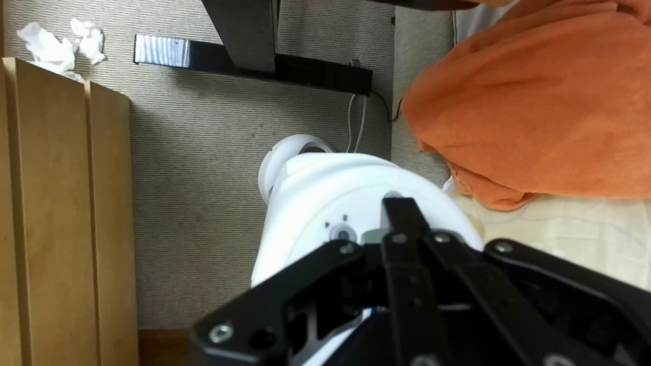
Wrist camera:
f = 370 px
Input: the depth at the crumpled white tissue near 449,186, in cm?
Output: 66.1
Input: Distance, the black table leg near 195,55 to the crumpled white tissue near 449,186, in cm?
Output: 73.9
